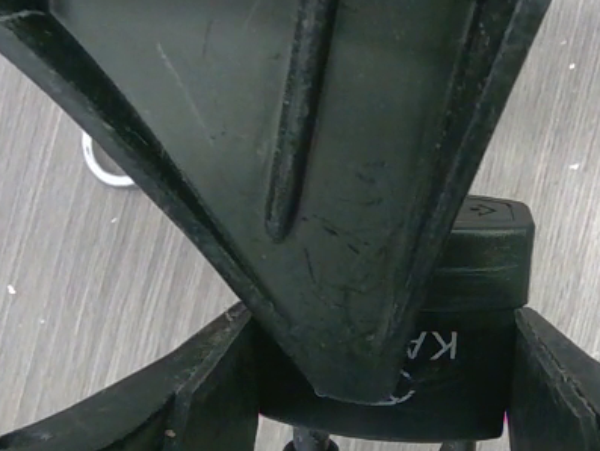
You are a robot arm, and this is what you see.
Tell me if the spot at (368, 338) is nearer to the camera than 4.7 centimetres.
No.
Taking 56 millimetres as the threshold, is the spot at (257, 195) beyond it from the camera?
Yes.
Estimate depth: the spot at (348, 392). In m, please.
~0.109 metres.
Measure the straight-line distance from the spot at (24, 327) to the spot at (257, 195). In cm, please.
~32.6 centimetres.
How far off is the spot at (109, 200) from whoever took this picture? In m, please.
~0.367 metres.
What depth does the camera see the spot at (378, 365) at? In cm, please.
~10.6 centimetres.
